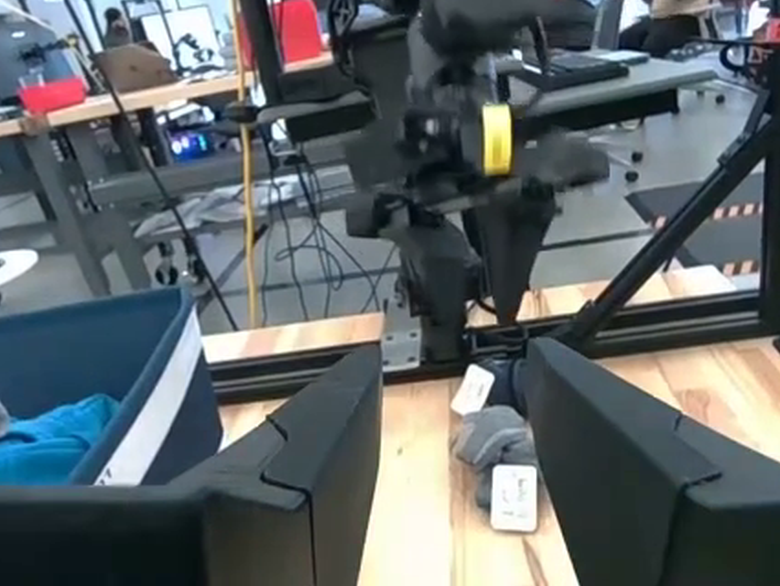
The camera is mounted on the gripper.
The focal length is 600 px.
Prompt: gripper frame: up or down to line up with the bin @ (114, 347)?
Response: For pointing at the bin @ (114, 347), the required vertical shift in gripper coordinates is down.

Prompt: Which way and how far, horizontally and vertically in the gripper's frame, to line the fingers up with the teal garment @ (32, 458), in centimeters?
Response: You'd move 20.1 cm to the left and 13.8 cm down.

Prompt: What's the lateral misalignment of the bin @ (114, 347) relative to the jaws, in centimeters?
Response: From here, 19.9 cm to the left.

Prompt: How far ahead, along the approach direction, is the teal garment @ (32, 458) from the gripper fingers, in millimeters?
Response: 147 mm forward.

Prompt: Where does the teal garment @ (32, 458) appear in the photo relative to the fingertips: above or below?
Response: In the photo, the teal garment @ (32, 458) is below the fingertips.

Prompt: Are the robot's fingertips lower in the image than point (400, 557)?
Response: No.

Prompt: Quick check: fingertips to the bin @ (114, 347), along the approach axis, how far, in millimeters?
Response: 237 mm more.

